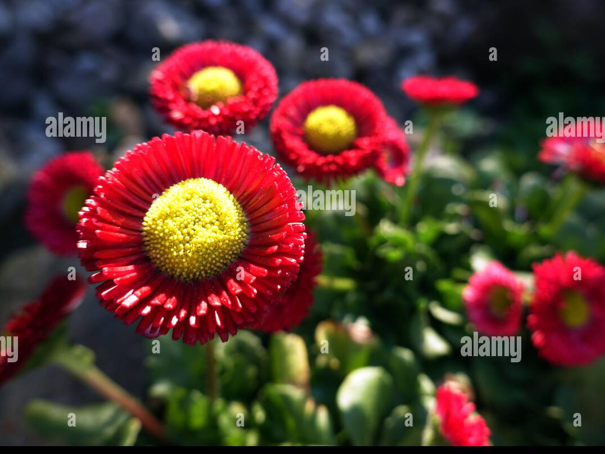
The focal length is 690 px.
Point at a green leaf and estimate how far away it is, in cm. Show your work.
Position in the image: (85, 423)
Edges: (23, 415), (139, 430)
Size in the image = sqrt((139 - 23)^2 + (430 - 415)^2) = 117 px
True size ≈ 3.2 cm
Distance = focal length * true size / size in the image = 690 * 3.2 / 117 = 18.9 cm
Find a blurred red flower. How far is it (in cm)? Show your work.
Position in the image: (214, 87)
Edges: (150, 89), (276, 85)
Size in the image = sqrt((276 - 150)^2 + (89 - 85)^2) = 126 px
True size ≈ 2.9 cm
Distance = focal length * true size / size in the image = 690 * 2.9 / 126 = 15.9 cm
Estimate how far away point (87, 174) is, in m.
0.175
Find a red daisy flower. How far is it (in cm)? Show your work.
Position in the image: (191, 236)
Edges: (80, 255), (303, 216)
Size in the image = sqrt((303 - 80)^2 + (255 - 216)^2) = 226 px
True size ≈ 4.1 cm
Distance = focal length * true size / size in the image = 690 * 4.1 / 226 = 12.5 cm
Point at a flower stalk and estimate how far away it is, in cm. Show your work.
Position in the image: (107, 387)
Edges: (60, 349), (167, 438)
Size in the image = sqrt((167 - 60)^2 + (438 - 349)^2) = 139 px
True size ≈ 3.6 cm
Distance = focal length * true size / size in the image = 690 * 3.6 / 139 = 17.9 cm
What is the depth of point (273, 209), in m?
0.125
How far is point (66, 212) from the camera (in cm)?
17.7
